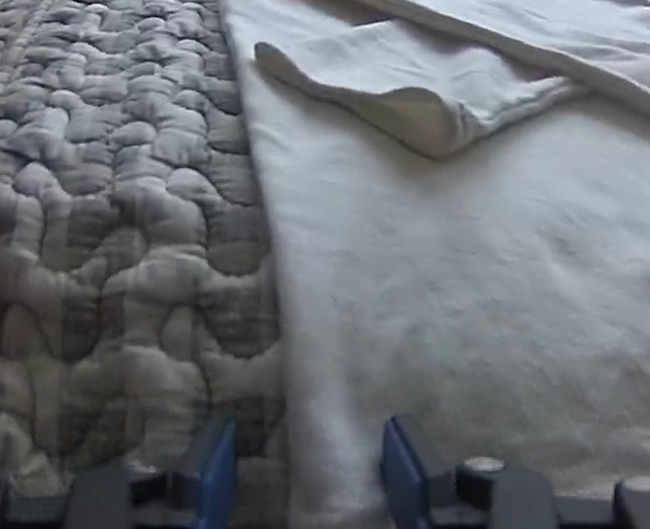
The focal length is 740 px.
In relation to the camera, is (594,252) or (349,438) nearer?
(349,438)

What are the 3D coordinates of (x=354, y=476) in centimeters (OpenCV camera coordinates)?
(0.6, 4.5, 15.3)

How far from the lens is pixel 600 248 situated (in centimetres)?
22.7

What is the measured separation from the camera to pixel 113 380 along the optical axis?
0.567ft

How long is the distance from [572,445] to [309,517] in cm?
7.3

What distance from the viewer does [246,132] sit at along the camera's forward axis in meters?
0.23

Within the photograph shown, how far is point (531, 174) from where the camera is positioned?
25.0cm

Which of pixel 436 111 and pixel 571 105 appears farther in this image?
pixel 571 105

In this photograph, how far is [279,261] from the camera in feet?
0.60

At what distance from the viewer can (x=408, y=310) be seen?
18.5cm

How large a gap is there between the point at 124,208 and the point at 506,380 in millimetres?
110

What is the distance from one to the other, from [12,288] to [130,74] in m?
0.11

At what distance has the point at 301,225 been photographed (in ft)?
0.63

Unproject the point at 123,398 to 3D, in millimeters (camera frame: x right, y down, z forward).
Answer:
(-48, 32, 171)

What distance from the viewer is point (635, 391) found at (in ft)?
0.63

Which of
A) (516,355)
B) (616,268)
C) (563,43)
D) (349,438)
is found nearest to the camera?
(349,438)

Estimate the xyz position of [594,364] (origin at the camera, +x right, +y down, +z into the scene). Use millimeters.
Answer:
(74, 27, 192)

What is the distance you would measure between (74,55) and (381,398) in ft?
0.59

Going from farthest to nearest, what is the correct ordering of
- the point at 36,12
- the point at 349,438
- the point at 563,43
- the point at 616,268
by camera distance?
the point at 563,43
the point at 36,12
the point at 616,268
the point at 349,438

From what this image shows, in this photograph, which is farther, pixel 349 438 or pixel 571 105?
pixel 571 105

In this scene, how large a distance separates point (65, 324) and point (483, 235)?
0.12 m

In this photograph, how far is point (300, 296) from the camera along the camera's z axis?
177 millimetres

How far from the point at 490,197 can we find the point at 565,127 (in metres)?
0.08
